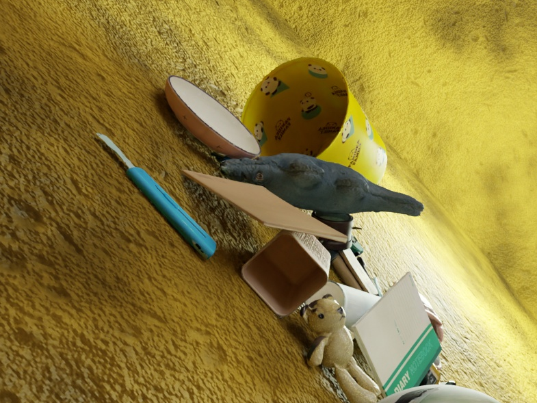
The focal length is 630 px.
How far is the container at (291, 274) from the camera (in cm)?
86.4
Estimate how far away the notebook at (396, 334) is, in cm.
97.3
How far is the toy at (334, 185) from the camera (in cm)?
106.4
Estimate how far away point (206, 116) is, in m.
1.022
